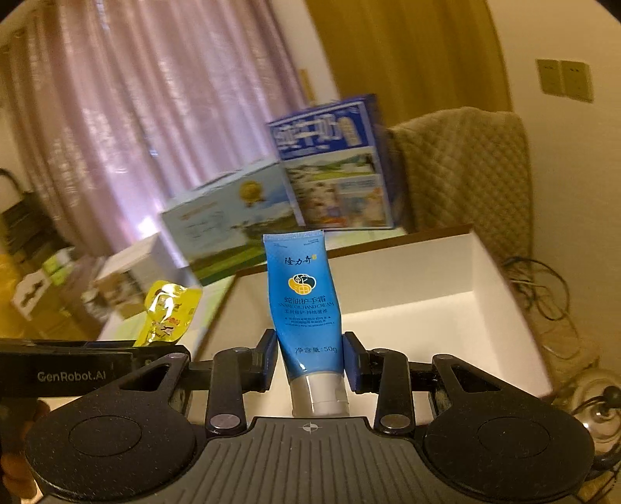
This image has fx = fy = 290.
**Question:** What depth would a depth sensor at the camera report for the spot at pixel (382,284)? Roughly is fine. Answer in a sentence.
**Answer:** From where the picture was taken, the spot at pixel (382,284) is about 402 mm away.

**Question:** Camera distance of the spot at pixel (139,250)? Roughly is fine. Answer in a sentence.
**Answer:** The spot at pixel (139,250) appears at a camera distance of 626 mm.

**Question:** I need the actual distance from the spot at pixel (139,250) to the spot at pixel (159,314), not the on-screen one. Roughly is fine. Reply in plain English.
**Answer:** Straight-line distance, the spot at pixel (139,250) to the spot at pixel (159,314): 531 mm.

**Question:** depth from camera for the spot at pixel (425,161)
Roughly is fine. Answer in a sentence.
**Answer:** The camera sees the spot at pixel (425,161) at a depth of 618 mm.

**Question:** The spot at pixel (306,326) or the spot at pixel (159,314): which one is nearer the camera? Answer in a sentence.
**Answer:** For the spot at pixel (306,326) versus the spot at pixel (159,314), closer to the camera is the spot at pixel (306,326).

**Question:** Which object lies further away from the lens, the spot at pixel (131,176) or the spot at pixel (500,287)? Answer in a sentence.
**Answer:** In terms of distance to the camera, between the spot at pixel (131,176) and the spot at pixel (500,287) the larger belongs to the spot at pixel (131,176).

